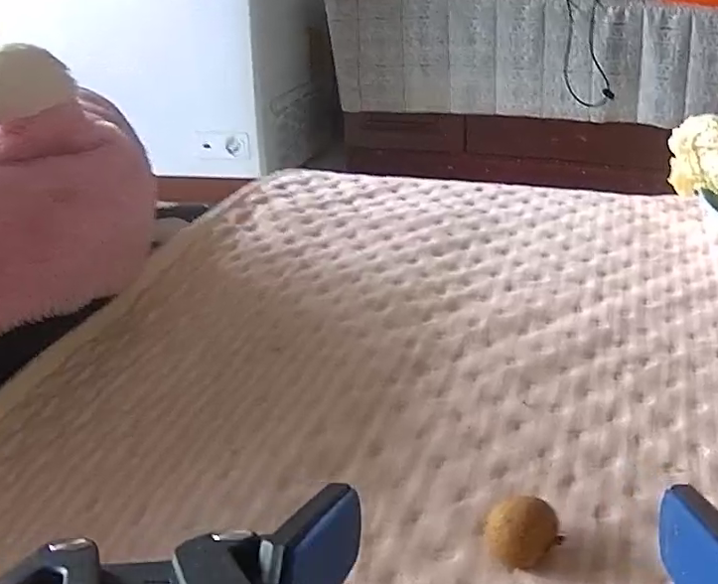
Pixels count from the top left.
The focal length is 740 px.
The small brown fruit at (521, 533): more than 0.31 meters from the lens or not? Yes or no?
No
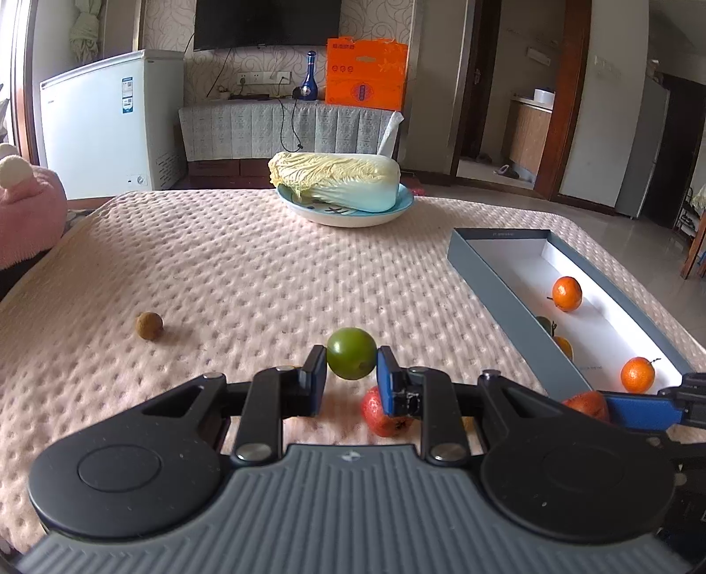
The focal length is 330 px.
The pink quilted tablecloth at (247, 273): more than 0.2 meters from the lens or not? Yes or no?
Yes
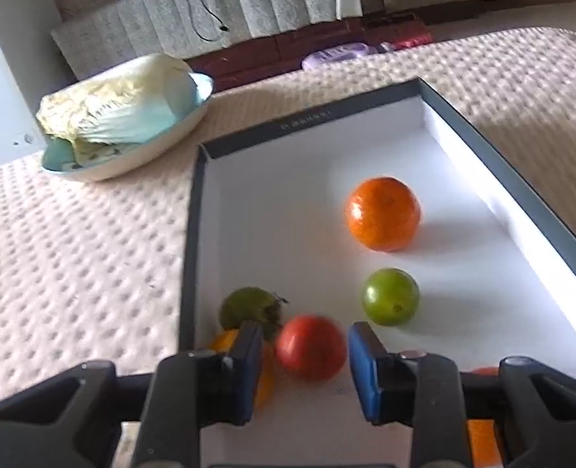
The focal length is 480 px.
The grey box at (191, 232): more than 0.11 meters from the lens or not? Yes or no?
Yes
